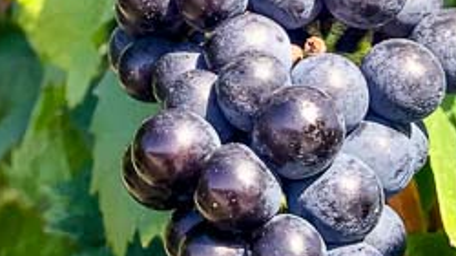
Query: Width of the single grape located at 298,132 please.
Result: 14 mm
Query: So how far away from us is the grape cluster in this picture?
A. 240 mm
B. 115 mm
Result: A
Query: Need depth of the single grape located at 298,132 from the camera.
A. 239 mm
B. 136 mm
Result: A
